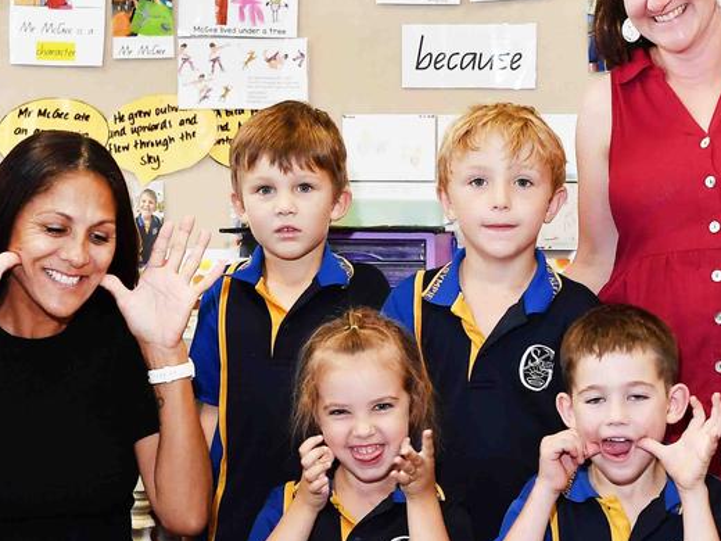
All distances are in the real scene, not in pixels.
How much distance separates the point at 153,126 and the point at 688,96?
57.7 inches

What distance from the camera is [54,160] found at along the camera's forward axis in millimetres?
2608

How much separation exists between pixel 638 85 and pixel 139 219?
4.55 feet

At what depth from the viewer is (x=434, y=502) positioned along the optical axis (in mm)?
2345

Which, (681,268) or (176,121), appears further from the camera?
(176,121)

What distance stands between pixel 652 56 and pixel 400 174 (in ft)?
3.22

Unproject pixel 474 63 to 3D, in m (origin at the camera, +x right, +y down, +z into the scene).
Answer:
(0.26, -0.47, 3.62)

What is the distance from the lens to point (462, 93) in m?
3.62

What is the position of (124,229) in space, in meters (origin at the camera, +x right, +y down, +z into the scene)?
(-0.39, -0.07, 2.68)

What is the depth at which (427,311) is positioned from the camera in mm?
2653

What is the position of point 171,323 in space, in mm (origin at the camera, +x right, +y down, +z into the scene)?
(-303, 87, 2605)

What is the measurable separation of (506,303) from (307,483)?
50cm

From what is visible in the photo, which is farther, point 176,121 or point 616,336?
point 176,121

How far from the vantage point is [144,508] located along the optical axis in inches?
128

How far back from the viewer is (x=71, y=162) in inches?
103

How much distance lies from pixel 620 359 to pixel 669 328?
0.16 m

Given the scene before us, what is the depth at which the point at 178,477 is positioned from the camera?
256 cm

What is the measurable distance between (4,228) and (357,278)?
0.59m

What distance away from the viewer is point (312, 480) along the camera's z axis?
2329mm

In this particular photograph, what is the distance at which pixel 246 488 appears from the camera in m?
2.71

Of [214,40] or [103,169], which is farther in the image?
[214,40]
